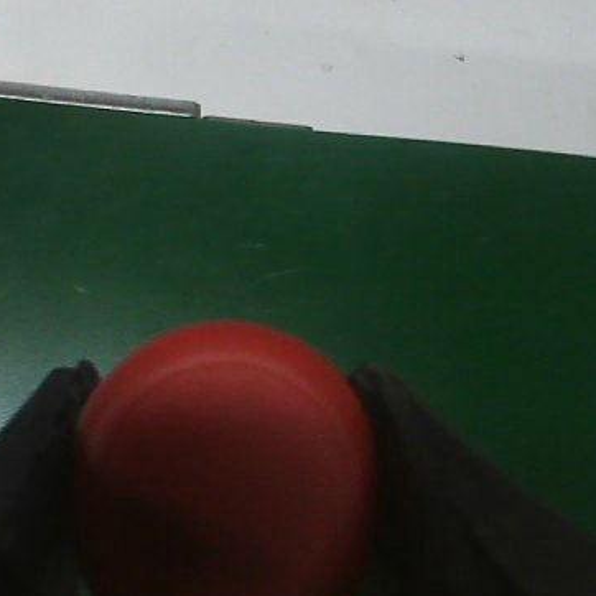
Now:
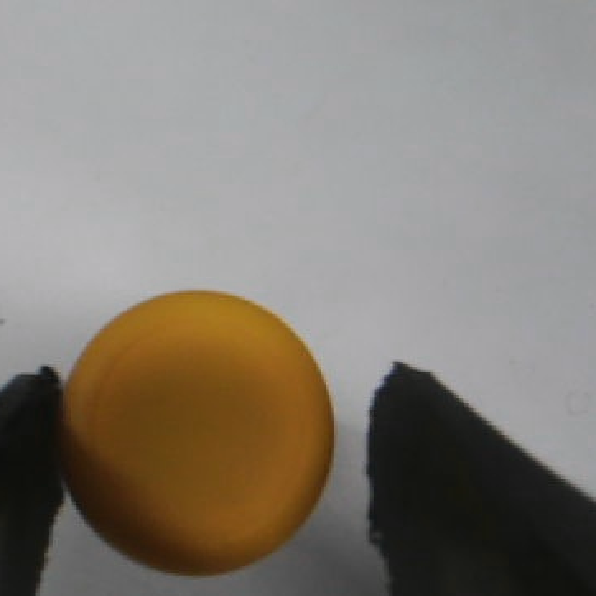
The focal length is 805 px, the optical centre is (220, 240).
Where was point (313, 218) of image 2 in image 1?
out of view
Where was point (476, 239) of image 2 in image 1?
out of view
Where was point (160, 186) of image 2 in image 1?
out of view
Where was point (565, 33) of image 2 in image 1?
out of view
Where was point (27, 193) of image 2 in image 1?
out of view
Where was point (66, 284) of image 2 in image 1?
out of view
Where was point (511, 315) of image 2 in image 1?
out of view
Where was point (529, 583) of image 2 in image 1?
on the gripper
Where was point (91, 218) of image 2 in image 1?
out of view
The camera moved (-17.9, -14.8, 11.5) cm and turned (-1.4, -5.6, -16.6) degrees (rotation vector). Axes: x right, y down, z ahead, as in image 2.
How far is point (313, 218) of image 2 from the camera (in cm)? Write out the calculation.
In image 1: out of view, so can't triangulate
Depth by eye ≈ 19.9 cm
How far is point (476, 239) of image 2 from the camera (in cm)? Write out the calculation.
In image 1: out of view, so can't triangulate
Depth by eye ≈ 20.2 cm
